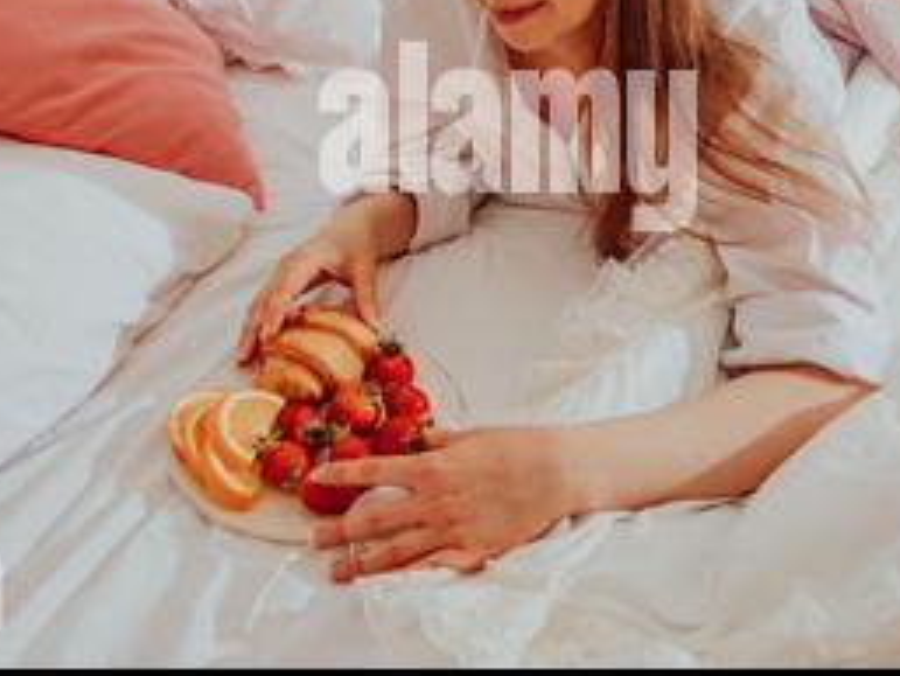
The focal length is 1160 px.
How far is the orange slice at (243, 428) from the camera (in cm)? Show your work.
Edges: (248, 388), (248, 466)
Actual span ≈ 5.7 cm
Apparent span = 466 − 388 = 78 px
Depth = focal length × actual span ÷ apparent span = 1160 × 5.7 ÷ 78 = 84.8 cm
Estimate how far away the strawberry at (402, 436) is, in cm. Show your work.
Edges: (372, 438), (425, 438)
Actual span ≈ 3.9 cm
Apparent span = 425 − 372 = 53 px
Depth = focal length × actual span ÷ apparent span = 1160 × 3.9 ÷ 53 = 85.4 cm
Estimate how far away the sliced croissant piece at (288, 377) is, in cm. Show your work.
Edges: (255, 365), (325, 393)
Actual span ≈ 5.8 cm
Apparent span = √((325 − 255)² + (393 − 365)²) = 75 px
Depth = focal length × actual span ÷ apparent span = 1160 × 5.8 ÷ 75 = 89.7 cm
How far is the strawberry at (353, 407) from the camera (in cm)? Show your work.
Edges: (324, 412), (382, 412)
Actual span ≈ 4.3 cm
Apparent span = 382 − 324 = 58 px
Depth = focal length × actual span ÷ apparent span = 1160 × 4.3 ÷ 58 = 86.0 cm
